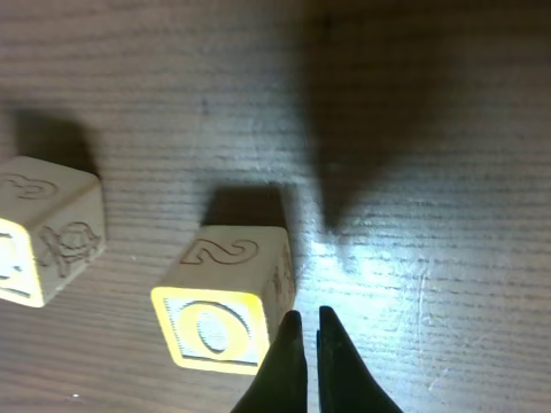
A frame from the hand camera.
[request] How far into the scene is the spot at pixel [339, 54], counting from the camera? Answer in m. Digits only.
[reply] 0.087
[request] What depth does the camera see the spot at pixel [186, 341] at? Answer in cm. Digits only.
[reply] 10.1
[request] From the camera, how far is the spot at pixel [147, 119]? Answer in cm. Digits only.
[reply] 10.7
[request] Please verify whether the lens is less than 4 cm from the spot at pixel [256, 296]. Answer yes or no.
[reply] No
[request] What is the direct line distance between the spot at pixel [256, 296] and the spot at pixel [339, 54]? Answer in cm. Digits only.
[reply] 6.1
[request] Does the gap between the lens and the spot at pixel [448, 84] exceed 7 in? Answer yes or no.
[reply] No
